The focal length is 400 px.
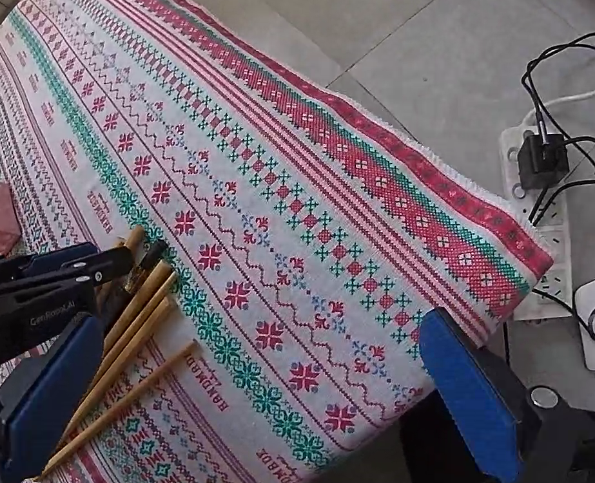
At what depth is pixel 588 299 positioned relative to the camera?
0.345 metres

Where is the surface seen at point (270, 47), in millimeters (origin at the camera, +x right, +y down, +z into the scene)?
(-37, -289, 544)

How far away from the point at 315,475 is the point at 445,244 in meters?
0.138

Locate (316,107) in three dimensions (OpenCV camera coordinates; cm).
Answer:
(1.2, -8.0, 22.8)

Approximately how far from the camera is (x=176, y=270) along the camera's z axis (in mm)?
231

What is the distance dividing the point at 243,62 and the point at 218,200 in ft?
0.334

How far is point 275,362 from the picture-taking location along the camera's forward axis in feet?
0.659

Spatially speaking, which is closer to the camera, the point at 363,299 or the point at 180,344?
the point at 363,299

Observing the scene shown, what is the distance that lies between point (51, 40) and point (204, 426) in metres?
0.420

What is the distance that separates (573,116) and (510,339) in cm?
27.1

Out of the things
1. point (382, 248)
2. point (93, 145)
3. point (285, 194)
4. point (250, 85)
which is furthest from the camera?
point (93, 145)

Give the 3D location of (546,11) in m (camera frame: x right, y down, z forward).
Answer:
(0.361, -0.307, 0.405)

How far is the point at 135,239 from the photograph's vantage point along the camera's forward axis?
9.48 inches

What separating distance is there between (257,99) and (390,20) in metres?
0.375

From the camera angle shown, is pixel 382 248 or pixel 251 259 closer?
pixel 382 248

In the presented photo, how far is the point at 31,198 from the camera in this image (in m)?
0.297

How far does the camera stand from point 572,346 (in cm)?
35.7

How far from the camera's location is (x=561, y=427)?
60 mm

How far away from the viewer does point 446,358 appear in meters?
0.099

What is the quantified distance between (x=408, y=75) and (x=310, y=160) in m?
0.338

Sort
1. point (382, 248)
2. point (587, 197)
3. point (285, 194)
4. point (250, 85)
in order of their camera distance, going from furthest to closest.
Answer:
1. point (587, 197)
2. point (250, 85)
3. point (285, 194)
4. point (382, 248)

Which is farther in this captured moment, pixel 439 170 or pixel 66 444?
pixel 66 444

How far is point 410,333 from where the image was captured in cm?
17.9
